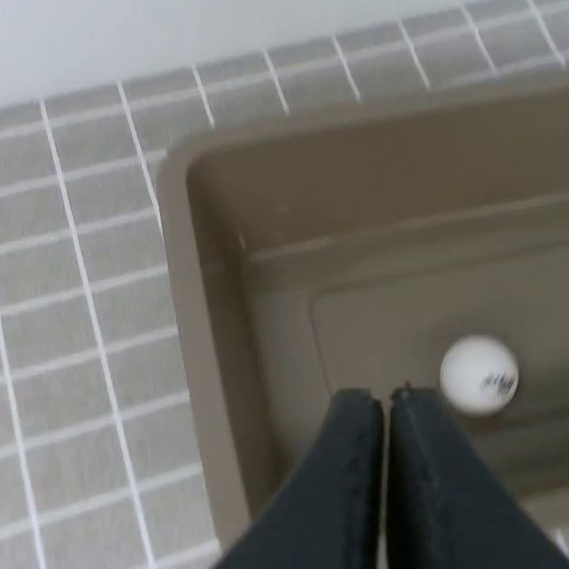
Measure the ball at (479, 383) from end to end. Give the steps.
Actual span ~ 4.3 cm
Edges: (479, 335), (479, 417)
Span in pixels = 417 - 335 = 82 px
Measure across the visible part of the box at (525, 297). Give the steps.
Actual span ~ 21.9 cm
Edges: (489, 82), (563, 525)
Span in pixels = sqrt((563 - 489)**2 + (525 - 82)**2) = 449 px
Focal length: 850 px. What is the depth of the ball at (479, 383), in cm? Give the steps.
Distance = focal length * actual span / span in pixels = 850 * 4.3 / 82 = 44.6 cm
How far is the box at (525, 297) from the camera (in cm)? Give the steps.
Distance = focal length * actual span / span in pixels = 850 * 21.9 / 449 = 41.5 cm
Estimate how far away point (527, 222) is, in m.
0.518
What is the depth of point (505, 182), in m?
0.505
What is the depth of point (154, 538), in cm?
40.8
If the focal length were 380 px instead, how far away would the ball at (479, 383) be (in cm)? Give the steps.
Distance = focal length * actual span / span in pixels = 380 * 4.3 / 82 = 19.9 cm
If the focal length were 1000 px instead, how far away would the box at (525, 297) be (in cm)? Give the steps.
Distance = focal length * actual span / span in pixels = 1000 * 21.9 / 449 = 48.8 cm
